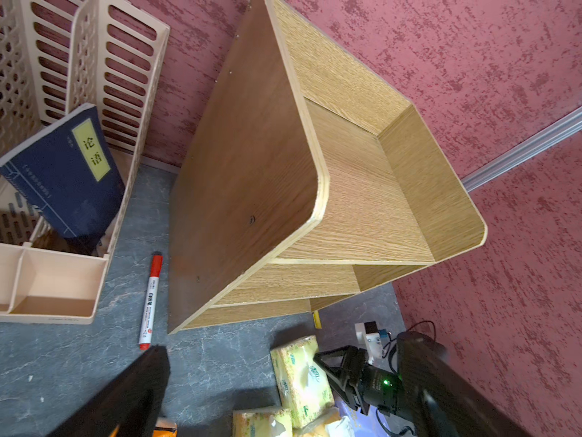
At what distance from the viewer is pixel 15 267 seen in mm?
311

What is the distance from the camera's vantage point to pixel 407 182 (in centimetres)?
43.6

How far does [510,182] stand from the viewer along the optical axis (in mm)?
716

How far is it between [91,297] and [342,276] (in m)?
0.415

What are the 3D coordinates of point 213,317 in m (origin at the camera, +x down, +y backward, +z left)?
(0.170, -0.447, 0.143)

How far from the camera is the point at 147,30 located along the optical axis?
34.3 centimetres

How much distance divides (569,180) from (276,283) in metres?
0.775

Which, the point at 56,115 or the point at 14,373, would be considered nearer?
the point at 14,373

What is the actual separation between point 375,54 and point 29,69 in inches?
21.50

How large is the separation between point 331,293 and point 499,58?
52.2 centimetres

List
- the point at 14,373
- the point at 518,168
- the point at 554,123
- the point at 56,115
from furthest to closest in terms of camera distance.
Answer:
the point at 518,168 > the point at 554,123 > the point at 56,115 > the point at 14,373

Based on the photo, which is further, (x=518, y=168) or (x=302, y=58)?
(x=518, y=168)

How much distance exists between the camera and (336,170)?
1.089 feet

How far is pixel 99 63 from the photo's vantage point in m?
0.362

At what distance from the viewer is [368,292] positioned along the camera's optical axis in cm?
77.4

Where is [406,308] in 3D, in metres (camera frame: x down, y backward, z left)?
(0.299, -0.880, -0.409)

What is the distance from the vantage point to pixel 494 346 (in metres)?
0.671

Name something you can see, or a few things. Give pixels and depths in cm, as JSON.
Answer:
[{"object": "shelf", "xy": [259, 170], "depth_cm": 21.2}, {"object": "navy booklet", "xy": [63, 177], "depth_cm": 31.7}, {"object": "red marker", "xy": [150, 298], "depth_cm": 40.6}]
